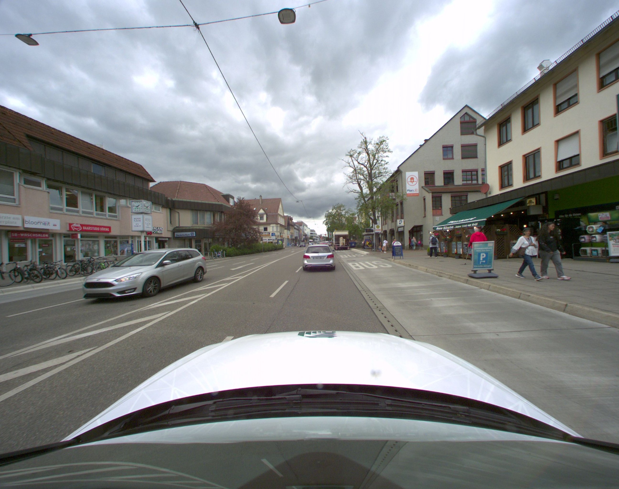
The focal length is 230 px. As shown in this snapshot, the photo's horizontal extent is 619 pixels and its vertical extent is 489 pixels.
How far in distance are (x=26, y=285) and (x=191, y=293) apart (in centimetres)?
1123

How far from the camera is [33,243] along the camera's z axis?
1774cm

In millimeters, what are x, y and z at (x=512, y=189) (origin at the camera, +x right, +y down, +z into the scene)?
(10886, -2909, 12690)

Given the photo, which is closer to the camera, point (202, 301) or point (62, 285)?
point (202, 301)

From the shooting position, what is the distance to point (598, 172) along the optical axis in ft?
28.5

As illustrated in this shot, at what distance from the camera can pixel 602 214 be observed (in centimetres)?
971

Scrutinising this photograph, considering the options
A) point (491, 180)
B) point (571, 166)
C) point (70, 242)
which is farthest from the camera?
point (70, 242)

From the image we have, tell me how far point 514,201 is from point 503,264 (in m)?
4.88

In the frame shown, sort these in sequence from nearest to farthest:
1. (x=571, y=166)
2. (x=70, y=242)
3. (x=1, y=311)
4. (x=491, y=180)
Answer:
(x=1, y=311) → (x=571, y=166) → (x=491, y=180) → (x=70, y=242)

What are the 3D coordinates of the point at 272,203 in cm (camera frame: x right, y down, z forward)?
(-1253, -1178, 7025)

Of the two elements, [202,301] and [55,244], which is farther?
[55,244]

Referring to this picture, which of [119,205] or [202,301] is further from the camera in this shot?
[119,205]

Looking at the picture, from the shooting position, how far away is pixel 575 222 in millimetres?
10598

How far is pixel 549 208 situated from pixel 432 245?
602cm

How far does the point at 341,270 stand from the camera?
40.2ft

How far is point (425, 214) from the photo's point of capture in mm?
28585

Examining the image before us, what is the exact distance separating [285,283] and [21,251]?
25963mm

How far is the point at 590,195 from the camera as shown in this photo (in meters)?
10.8

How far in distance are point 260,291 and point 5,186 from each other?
21659mm

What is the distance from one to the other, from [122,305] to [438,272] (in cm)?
1060

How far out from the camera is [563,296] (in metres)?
4.79

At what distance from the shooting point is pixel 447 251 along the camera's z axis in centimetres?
1562

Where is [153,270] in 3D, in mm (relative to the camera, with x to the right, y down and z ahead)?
(-5140, 872, 7410)
